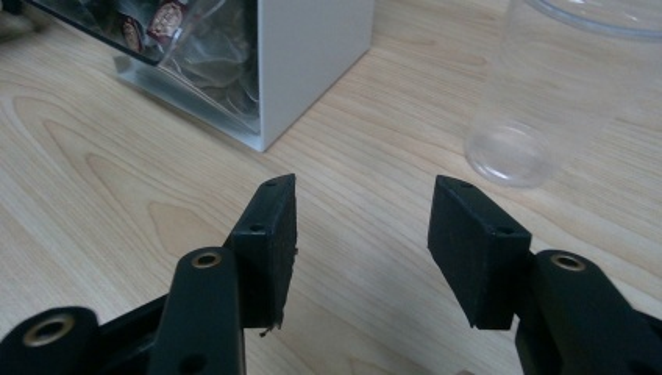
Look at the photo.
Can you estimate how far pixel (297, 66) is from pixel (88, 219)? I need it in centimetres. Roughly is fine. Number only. 14
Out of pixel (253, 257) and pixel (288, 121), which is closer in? pixel (253, 257)
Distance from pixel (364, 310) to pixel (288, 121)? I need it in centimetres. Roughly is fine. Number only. 12
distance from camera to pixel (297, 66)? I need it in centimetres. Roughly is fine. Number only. 19
